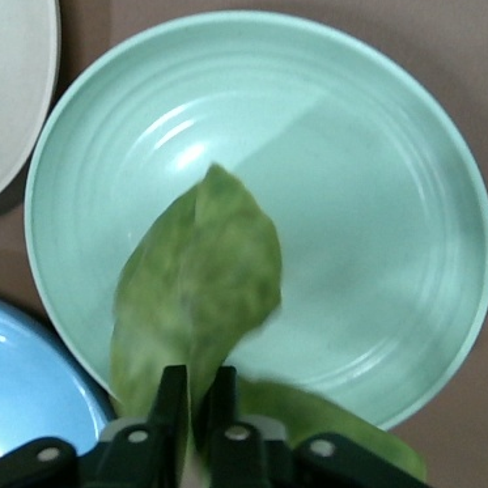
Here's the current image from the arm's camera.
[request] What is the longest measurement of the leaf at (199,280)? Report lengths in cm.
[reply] That's around 7.4 centimetres.
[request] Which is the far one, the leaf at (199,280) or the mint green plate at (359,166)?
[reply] The more distant is the mint green plate.
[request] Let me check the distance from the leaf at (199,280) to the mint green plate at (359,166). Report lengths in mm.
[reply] It's about 84 millimetres.
